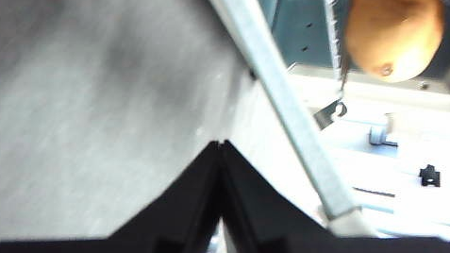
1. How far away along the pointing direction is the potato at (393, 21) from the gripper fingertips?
14.6 cm.
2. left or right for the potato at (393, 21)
Right.
